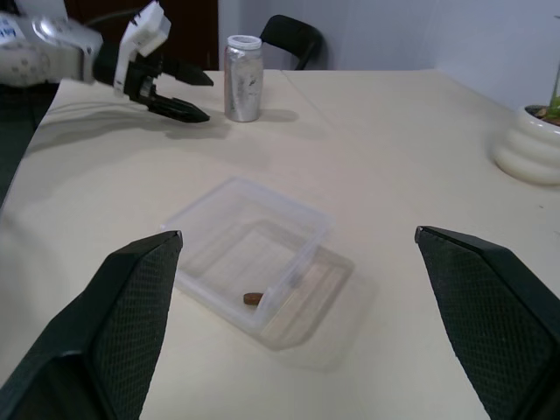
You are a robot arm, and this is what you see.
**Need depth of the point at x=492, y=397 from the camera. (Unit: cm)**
Approx. 6.9cm.

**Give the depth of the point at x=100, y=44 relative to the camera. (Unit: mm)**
Approx. 416mm.

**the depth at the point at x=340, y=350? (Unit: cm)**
Approx. 25.1cm.

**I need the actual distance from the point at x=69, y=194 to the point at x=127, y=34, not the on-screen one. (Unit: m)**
Approx. 0.190m.

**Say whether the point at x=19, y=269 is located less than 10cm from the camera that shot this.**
No.

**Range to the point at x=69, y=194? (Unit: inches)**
Approx. 14.1in.

